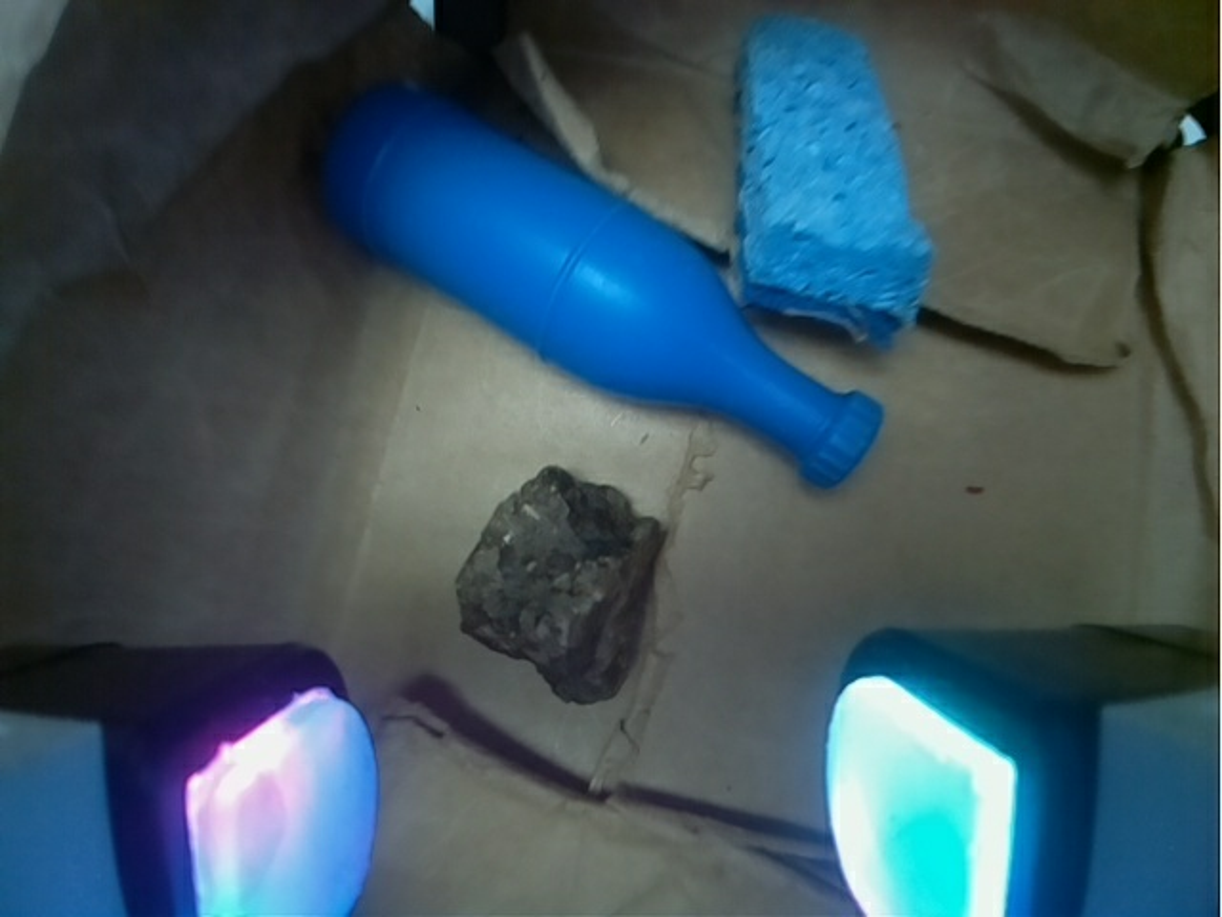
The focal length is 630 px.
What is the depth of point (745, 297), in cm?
11.0
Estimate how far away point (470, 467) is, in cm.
13.0
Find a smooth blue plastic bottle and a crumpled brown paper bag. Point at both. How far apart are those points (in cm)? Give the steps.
Smooth blue plastic bottle: at (575, 277), depth: about 10.5 cm
Crumpled brown paper bag: at (193, 480), depth: about 11.4 cm
Difference across the image: about 7.9 cm
Depth difference = 11.4 - 10.5 = 0.9 cm
Total distance = sqrt(difference across the image^2 + depth difference^2) = sqrt(7.9^2 + 0.9^2) = 8.0 cm
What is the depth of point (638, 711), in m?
0.118
